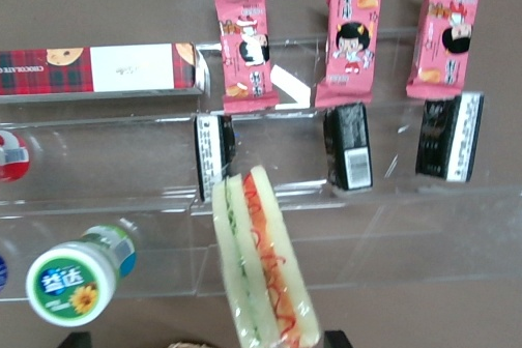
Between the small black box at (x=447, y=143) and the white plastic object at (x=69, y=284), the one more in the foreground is the white plastic object.
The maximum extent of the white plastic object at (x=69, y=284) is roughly 8.8 cm.
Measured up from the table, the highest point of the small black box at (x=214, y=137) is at 14.5 cm.
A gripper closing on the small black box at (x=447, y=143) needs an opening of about 4.9 cm.
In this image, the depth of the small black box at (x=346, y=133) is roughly 33.6 cm.
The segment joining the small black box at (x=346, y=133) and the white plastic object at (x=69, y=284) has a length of 24.2 cm.
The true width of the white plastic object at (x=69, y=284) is 5.1 cm.
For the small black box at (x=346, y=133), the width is 3.6 cm.
